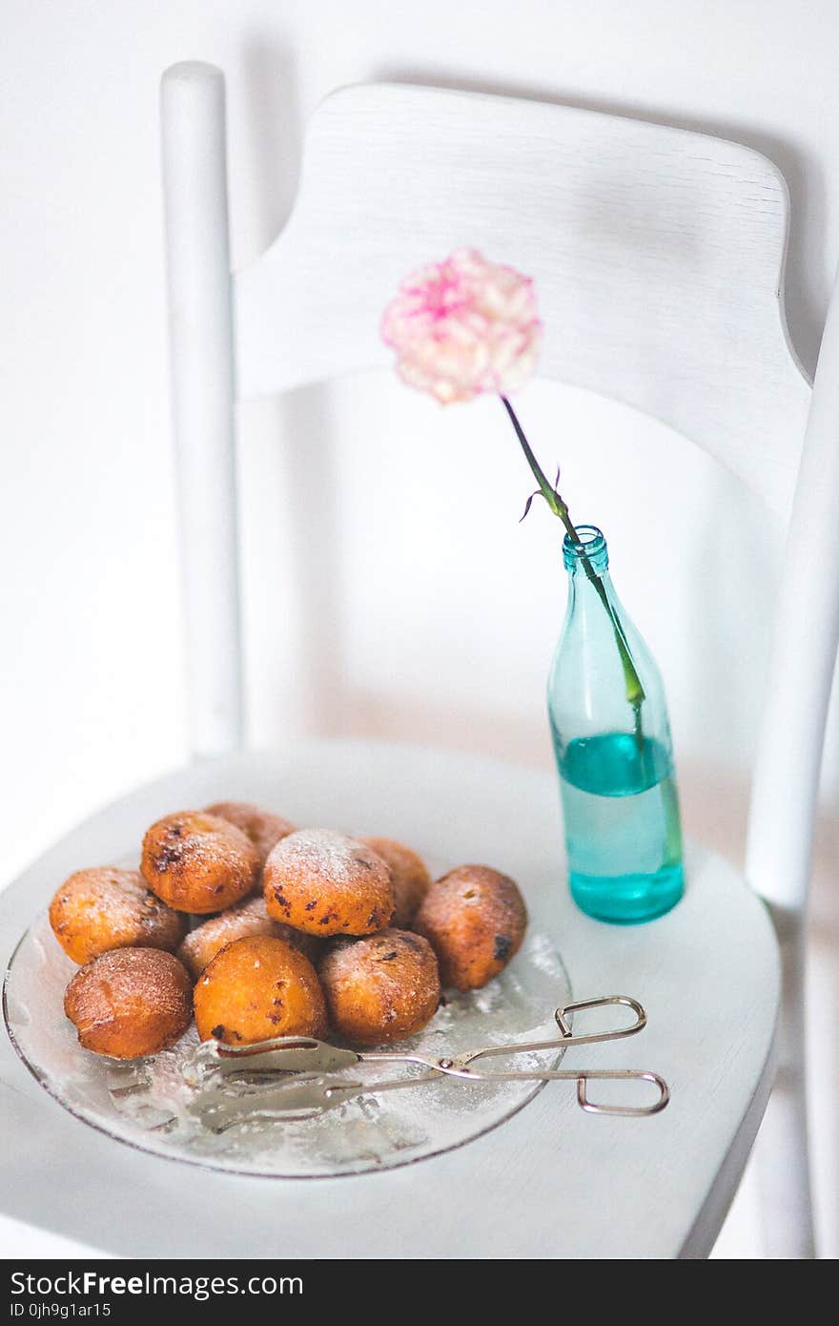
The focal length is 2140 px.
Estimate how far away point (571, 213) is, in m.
0.960
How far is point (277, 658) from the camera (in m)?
1.244
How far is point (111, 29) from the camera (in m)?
1.075
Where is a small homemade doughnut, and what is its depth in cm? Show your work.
Pixel: (238, 930)
Opposite edges: (180, 945), (313, 935)
Size in the image = sqrt((313 - 180)^2 + (945 - 935)^2) = 133 px
Physical size: about 5.5 cm
Depth = focal length * physical size / size in the image = 2140 * 5.5 / 133 = 88.5 cm
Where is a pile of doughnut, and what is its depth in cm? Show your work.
Pixel: (272, 937)
Opposite edges: (61, 944), (526, 921)
Size in the image = sqrt((526 - 61)^2 + (944 - 921)^2) = 466 px
Physical size: about 19.0 cm
Depth = focal length * physical size / size in the image = 2140 * 19.0 / 466 = 87.3 cm
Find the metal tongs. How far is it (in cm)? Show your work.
Pixel: (319, 1063)
Opposite edges: (189, 1082), (658, 1074)
Size in the image = sqrt((658 - 189)^2 + (1082 - 1074)^2) = 469 px
Physical size: about 18.3 cm
Depth = focal length * physical size / size in the image = 2140 * 18.3 / 469 = 83.5 cm
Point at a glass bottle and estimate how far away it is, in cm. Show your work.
Pixel: (611, 752)
Opposite edges: (583, 526), (631, 923)
Size in the image = sqrt((631 - 583)^2 + (923 - 526)^2) = 400 px
Physical size: about 17.3 cm
Depth = focal length * physical size / size in the image = 2140 * 17.3 / 400 = 92.6 cm
